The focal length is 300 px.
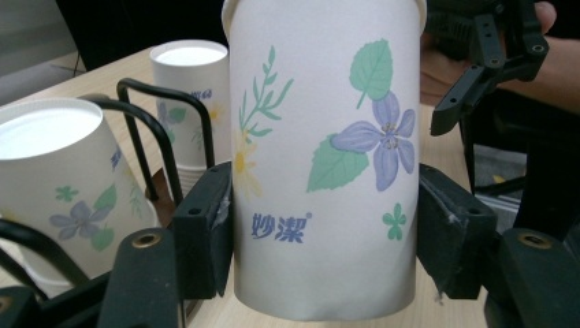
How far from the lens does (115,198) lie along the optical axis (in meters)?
0.155

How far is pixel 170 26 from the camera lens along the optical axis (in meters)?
1.225

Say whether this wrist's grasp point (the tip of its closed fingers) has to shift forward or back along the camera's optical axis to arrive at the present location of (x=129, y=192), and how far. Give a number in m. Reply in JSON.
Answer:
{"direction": "forward", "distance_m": 0.052}

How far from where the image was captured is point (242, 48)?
7.7cm

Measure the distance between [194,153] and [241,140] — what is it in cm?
15.7

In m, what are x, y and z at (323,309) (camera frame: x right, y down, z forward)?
(0.008, 0.036, 0.073)

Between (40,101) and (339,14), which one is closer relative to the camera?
(339,14)

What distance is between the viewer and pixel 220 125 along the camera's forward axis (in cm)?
22.2

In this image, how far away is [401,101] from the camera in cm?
7.5

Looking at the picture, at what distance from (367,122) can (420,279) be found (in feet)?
0.720

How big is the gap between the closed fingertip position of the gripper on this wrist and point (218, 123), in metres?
0.129

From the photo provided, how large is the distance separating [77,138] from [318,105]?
12.0 centimetres

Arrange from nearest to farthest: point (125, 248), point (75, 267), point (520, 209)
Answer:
point (125, 248) → point (75, 267) → point (520, 209)

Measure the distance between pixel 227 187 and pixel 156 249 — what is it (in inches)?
1.12

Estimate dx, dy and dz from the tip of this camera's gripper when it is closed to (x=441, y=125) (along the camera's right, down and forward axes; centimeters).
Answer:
(7.4, -2.9, 5.0)

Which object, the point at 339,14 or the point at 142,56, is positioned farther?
the point at 142,56

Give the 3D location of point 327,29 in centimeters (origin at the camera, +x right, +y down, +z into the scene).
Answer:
(0.9, -3.1, 6.9)

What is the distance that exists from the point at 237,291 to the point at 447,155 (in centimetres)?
37.2

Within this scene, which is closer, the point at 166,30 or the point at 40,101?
the point at 40,101

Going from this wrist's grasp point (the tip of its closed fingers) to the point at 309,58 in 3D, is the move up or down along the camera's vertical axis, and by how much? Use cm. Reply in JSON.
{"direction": "up", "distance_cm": 3.2}

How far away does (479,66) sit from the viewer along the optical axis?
0.171m

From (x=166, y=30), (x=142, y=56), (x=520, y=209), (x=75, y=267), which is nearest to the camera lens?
(x=75, y=267)

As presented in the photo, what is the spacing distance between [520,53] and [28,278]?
0.319 meters

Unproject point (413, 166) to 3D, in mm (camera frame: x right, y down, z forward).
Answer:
(33, 0, 79)

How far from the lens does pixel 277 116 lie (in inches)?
2.85

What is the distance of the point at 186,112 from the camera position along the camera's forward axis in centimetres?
20.7

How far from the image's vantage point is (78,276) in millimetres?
128
